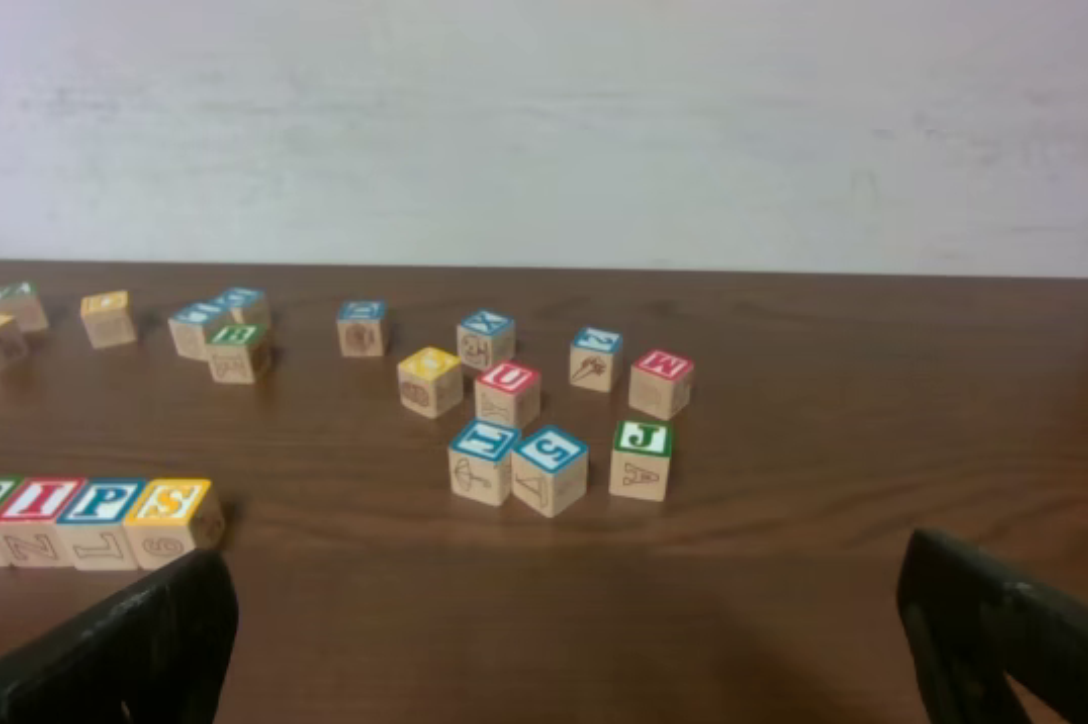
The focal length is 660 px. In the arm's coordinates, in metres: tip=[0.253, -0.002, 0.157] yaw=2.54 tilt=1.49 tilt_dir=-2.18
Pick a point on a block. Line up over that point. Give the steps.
Block: pixel (551, 456)
Spot straight below the gripper: below the image
Offset right in the image ≈ 0.000 m
Offset up in the image ≈ 0.206 m
Image right, in the arm's axes = (cos(yaw), sin(yaw)) = (cos(2.54), sin(2.54)) = (-0.824, 0.566)
Image up, in the arm's axes = (-sin(yaw), cos(yaw)) = (-0.566, -0.824)
Move = offset right * image right + offset up * image up = 0.000 * (-0.824, 0.566) + 0.206 * (-0.566, -0.824) = (-0.117, -0.170) m
Goal = tip + move = (0.253, -0.002) + (-0.117, -0.170) = (0.136, -0.172) m
Length of the move = sqrt((-0.117)^2 + (-0.170)^2) = 0.206 m
Already lined up (within 0.02 m)? 0.206 >= 0.02, so no
